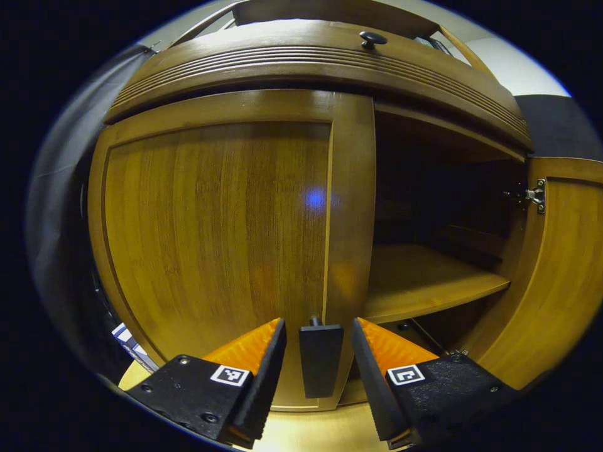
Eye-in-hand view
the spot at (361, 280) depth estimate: 14.1 centimeters
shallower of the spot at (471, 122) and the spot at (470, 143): the spot at (471, 122)
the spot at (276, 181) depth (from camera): 12.4 centimeters
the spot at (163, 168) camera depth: 11.6 centimeters
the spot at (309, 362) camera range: 12.3 centimeters
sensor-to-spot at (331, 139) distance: 11.8 centimeters
